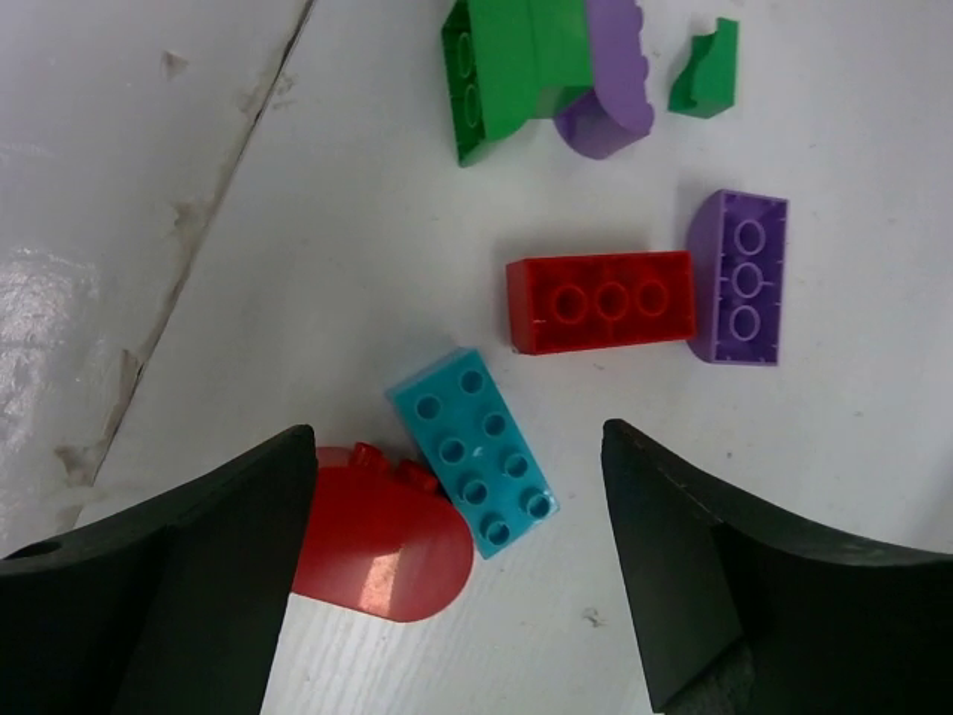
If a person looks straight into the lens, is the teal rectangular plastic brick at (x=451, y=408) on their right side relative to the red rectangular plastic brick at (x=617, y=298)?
yes
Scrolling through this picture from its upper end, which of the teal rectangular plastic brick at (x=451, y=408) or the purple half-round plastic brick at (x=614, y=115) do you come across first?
the purple half-round plastic brick
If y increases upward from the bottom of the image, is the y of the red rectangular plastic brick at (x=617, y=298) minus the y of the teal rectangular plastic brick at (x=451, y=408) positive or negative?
positive
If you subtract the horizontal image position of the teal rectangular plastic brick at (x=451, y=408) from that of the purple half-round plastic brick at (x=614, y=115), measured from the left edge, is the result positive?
yes
